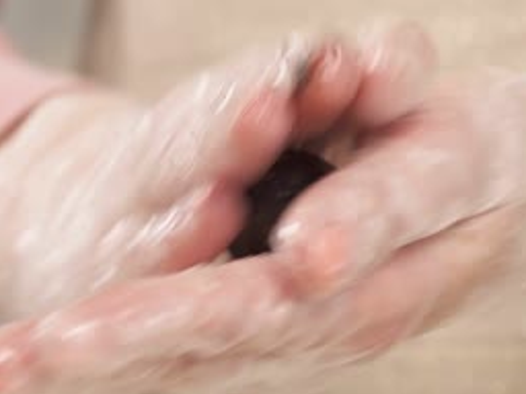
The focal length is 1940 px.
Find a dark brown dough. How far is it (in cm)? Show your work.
Location: (276, 198)
Edges: (233, 257), (309, 152)
Apparent span = sqrt((309 - 233)^2 + (257 - 152)^2) = 130 px
Physical span: about 3.7 cm
Depth = focal length * physical span / apparent span = 1940 * 3.7 / 130 = 55.2 cm
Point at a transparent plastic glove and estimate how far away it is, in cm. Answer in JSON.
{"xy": [411, 247], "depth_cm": 55.6}
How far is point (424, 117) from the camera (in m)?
0.565
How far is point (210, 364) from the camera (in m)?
0.542
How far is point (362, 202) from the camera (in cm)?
53.2
